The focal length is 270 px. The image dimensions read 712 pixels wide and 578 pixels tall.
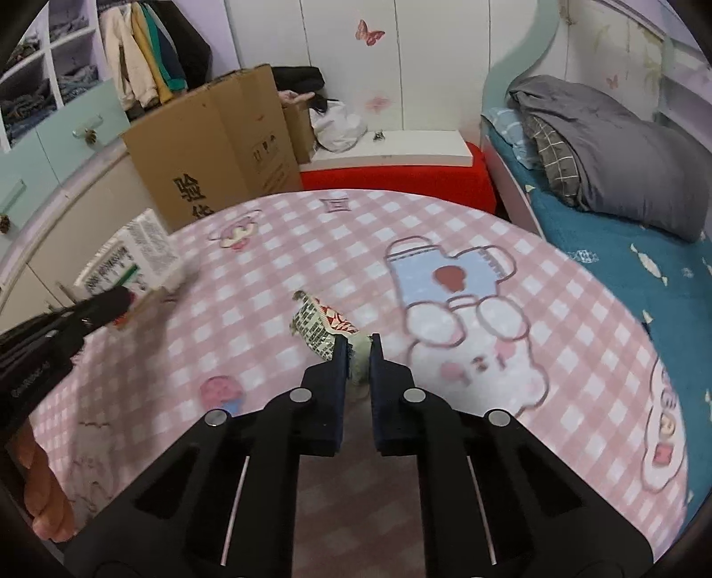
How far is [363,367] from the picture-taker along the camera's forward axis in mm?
119

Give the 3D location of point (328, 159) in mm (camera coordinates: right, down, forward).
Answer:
(-115, -449, 1015)

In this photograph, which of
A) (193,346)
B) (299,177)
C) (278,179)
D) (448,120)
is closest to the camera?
(193,346)

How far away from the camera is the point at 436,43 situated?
0.815 metres

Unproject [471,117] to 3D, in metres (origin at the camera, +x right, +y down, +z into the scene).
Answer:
(0.528, -0.724, 1.048)

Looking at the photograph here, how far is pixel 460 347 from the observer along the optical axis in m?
0.131

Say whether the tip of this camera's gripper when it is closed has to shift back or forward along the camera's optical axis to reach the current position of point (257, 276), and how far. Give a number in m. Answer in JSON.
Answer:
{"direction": "forward", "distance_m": 0.055}

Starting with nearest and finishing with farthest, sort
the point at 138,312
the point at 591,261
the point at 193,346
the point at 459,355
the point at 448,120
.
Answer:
1. the point at 459,355
2. the point at 193,346
3. the point at 138,312
4. the point at 591,261
5. the point at 448,120

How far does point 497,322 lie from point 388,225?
10.6 centimetres

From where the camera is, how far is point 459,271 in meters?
0.163

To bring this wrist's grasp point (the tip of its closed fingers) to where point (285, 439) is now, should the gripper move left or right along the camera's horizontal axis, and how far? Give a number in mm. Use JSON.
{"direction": "left", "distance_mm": 19}

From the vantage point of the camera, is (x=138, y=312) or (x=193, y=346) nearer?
(x=193, y=346)

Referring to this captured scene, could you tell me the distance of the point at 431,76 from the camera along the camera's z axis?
941 millimetres

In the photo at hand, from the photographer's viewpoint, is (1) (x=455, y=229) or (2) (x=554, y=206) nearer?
(1) (x=455, y=229)

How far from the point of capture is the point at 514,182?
773mm

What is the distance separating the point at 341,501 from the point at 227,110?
2.466 feet

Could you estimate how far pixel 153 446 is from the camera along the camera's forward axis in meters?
0.104

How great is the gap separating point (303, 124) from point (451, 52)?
71.4 cm

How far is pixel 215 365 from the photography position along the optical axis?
14.0 centimetres

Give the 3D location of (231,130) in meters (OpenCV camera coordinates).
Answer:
(-0.320, -0.362, 0.575)

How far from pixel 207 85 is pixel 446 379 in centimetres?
74.1

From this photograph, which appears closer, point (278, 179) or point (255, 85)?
point (255, 85)

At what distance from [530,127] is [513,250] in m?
0.866

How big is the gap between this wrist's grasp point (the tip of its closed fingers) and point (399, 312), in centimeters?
3.4

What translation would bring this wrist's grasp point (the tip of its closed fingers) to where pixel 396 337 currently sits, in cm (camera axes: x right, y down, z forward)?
(1.9, -0.3, 1.1)

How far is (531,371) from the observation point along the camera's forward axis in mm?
113

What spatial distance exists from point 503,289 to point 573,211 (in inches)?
27.84
